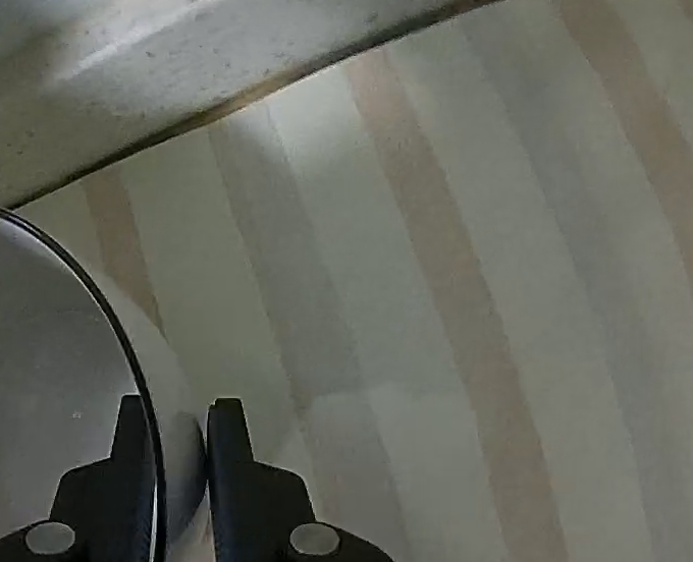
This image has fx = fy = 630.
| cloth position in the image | (591, 277) |
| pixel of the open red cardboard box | Not in view. |
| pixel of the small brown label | No small brown label visible. |
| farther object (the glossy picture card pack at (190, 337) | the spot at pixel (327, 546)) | Not in frame. |
